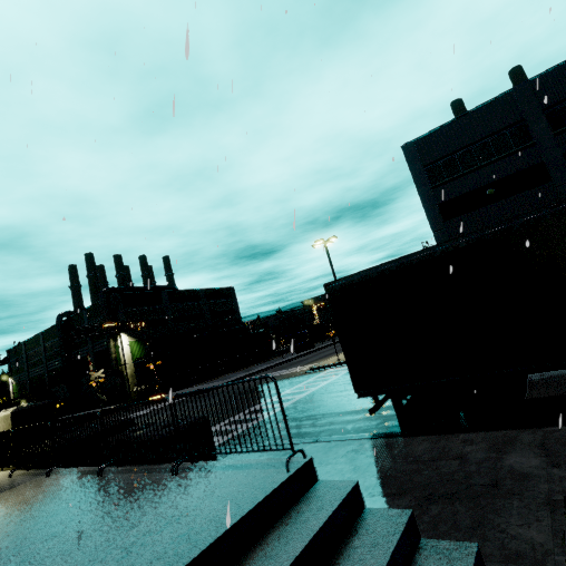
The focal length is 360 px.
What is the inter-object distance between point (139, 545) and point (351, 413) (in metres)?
10.00

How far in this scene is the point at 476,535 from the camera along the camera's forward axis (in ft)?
14.1

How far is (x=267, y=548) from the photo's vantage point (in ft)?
10.1

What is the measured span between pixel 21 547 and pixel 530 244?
8580 millimetres

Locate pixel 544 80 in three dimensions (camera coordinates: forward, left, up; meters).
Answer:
(23.03, -17.38, 13.49)

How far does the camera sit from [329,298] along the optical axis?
29.6 ft

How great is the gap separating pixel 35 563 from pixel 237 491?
74.9 inches

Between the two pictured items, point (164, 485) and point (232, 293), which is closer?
point (164, 485)

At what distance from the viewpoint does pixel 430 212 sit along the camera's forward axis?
27.2m

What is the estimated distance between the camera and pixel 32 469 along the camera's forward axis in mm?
8441

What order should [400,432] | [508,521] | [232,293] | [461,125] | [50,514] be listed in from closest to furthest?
1. [508,521]
2. [50,514]
3. [400,432]
4. [461,125]
5. [232,293]

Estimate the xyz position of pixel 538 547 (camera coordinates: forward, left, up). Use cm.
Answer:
(385, -267, -275)

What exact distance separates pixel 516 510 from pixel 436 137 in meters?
27.9

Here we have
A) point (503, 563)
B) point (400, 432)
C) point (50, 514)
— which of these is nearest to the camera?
point (503, 563)

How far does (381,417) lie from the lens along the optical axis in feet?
35.9

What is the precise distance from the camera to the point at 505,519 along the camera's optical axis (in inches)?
174

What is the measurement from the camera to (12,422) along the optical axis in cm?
918

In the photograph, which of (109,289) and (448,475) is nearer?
(448,475)

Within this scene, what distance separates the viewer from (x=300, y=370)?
3107 cm

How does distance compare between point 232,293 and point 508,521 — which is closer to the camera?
point 508,521

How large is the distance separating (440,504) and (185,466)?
3619 millimetres

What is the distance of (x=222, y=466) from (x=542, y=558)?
3.56 meters

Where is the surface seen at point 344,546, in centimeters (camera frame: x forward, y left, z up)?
(328, -55, -233)
